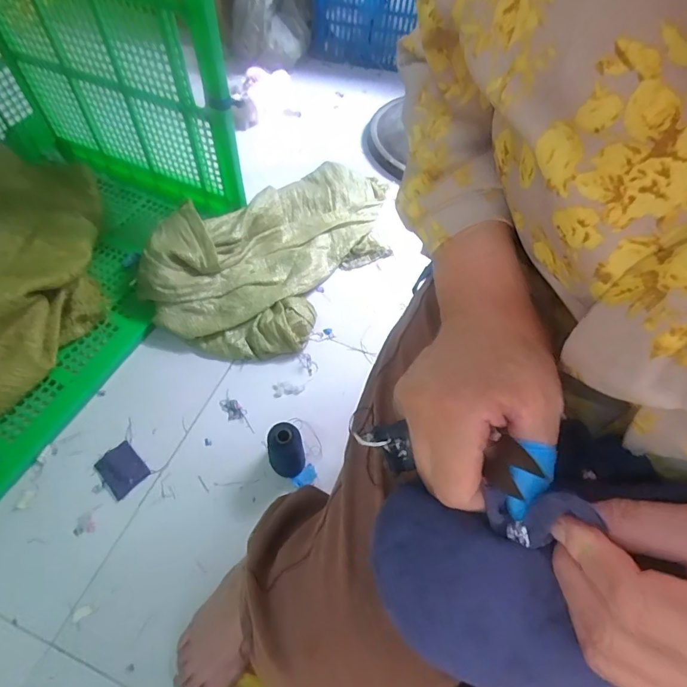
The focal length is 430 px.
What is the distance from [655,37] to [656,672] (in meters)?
0.225

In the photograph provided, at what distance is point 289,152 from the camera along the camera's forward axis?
4.210 feet

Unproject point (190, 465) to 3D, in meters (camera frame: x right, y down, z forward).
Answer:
(-0.256, 0.205, 0.724)

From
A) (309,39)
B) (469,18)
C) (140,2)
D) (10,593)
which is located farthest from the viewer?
(309,39)

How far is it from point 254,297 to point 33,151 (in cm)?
66.5

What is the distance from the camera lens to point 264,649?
9.57 inches

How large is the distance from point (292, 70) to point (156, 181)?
68.6 cm

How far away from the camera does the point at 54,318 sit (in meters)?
0.789

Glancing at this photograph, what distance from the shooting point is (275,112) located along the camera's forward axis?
1.297m

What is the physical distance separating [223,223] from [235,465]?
52.7 cm

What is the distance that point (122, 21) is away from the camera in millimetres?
757

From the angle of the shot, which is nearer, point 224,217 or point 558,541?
point 558,541

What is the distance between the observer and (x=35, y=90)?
0.984 meters

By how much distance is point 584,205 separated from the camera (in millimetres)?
174

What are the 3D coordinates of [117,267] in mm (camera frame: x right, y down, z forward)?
(-484, -162, 927)

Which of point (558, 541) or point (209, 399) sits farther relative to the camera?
point (209, 399)

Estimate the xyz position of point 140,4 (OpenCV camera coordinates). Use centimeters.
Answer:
(-32.9, -55.0, 70.0)

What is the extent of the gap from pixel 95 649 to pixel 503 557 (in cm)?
64.4

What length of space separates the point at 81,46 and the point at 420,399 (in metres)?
1.055

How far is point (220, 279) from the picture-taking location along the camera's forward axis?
2.886 feet

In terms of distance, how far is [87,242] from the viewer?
34.70 inches

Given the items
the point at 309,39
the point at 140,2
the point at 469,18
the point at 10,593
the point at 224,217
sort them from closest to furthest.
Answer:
1. the point at 469,18
2. the point at 10,593
3. the point at 140,2
4. the point at 224,217
5. the point at 309,39

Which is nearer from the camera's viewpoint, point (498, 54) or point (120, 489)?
point (498, 54)
